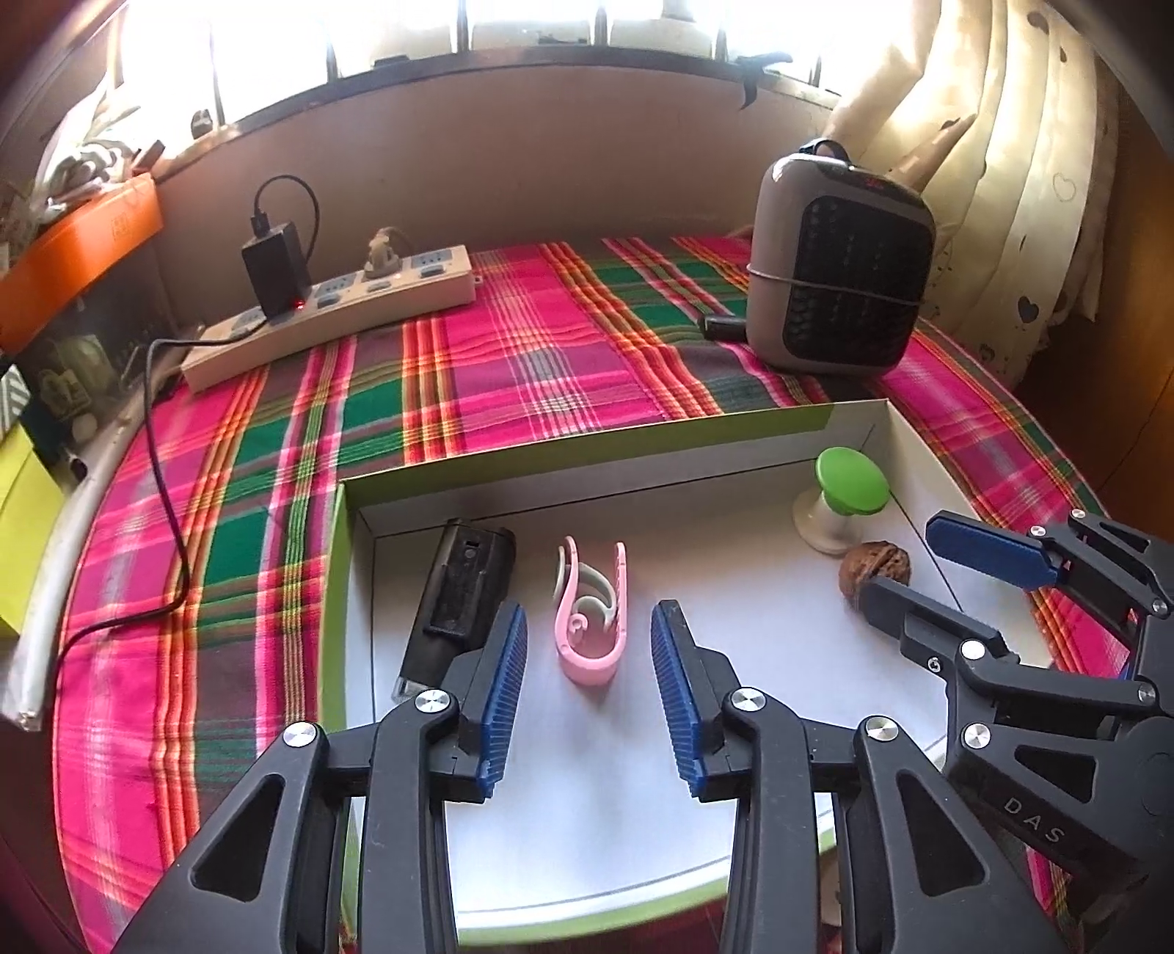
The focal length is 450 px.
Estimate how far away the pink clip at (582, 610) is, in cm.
13.5
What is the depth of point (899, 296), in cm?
19.7
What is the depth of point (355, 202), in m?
0.35
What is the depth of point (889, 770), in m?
0.05
